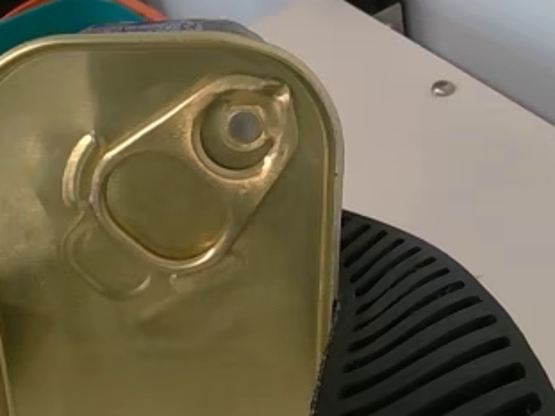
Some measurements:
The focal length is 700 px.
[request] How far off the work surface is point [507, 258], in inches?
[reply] 0.0 in.
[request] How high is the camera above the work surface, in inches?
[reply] 11.0 in.
